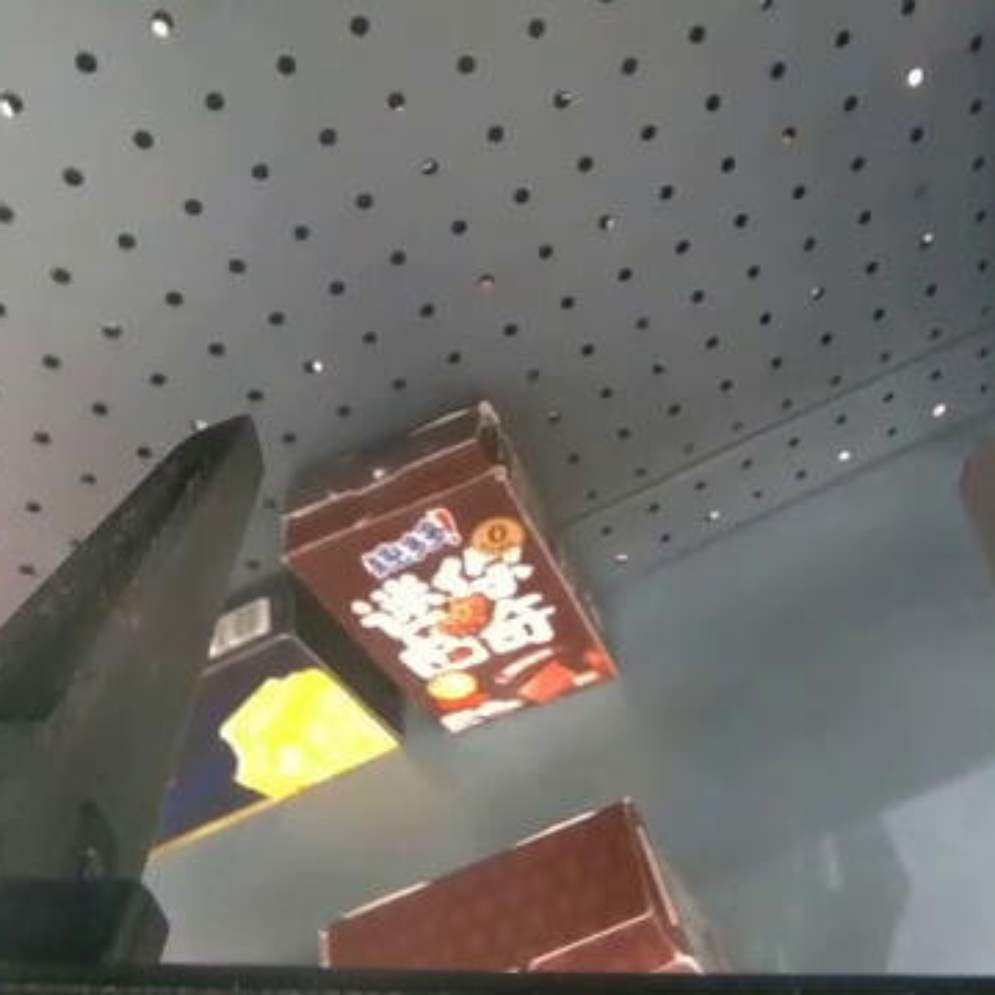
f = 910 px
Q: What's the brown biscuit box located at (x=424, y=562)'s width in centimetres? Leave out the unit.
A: 9.3
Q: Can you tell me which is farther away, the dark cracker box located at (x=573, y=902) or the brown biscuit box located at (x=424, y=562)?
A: brown biscuit box
